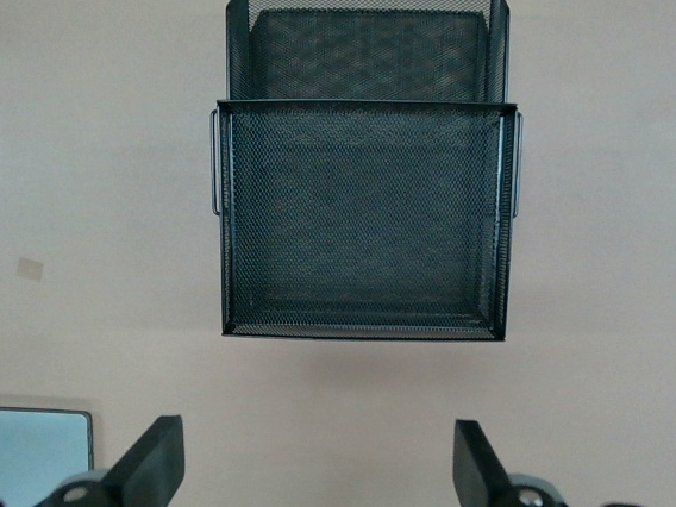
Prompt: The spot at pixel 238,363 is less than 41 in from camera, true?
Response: yes

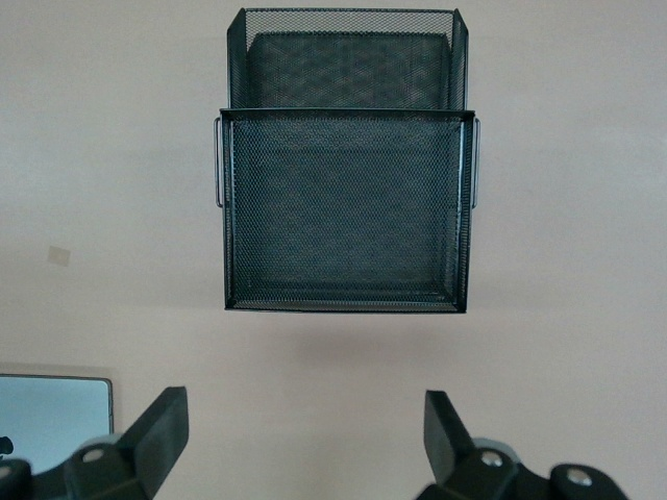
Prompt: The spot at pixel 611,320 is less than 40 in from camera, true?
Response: yes

